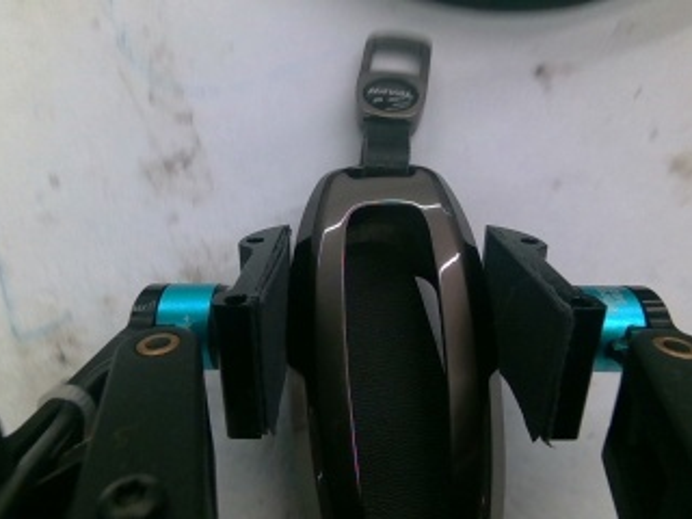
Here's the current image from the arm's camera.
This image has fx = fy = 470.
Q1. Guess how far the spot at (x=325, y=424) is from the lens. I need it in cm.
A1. 8.6 cm

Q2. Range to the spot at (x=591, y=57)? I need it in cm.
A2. 15.6 cm

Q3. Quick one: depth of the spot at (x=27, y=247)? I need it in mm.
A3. 126 mm

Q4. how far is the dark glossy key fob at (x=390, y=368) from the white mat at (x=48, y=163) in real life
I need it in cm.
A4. 11.8 cm

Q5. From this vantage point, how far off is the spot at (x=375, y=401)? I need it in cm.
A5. 9.0 cm

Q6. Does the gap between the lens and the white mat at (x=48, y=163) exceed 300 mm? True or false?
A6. False

